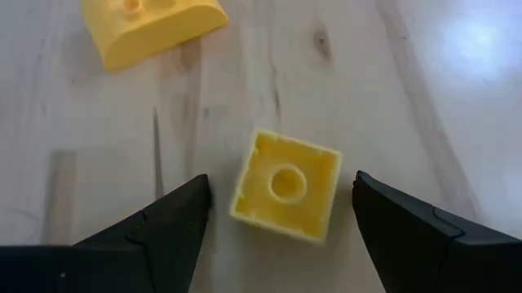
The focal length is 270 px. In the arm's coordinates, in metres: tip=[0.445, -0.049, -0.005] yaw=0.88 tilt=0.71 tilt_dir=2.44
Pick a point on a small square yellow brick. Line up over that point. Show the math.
Small square yellow brick: at (285, 185)
Where the gripper would land: (285, 189)
Offset right in the image ≈ -0.002 m
Offset up in the image ≈ -0.001 m
Image right, in the arm's axes = (cos(yaw), sin(yaw)) = (cos(0.88), sin(0.88)) = (0.637, 0.771)
Image up, in the arm's axes = (-sin(yaw), cos(yaw)) = (-0.771, 0.637)
Move = offset right · image right + offset up · image up = -0.002 · (0.637, 0.771) + (-0.001) · (-0.771, 0.637) = (-0.001, -0.002) m
Goal = tip + move = (0.445, -0.049) + (-0.001, -0.002) = (0.444, -0.051) m
Length of the move = √((-0.001)² + (-0.002)²) = 0.002 m
Lined up before moving (within 0.02 m)? 0.002 < 0.02, so yes
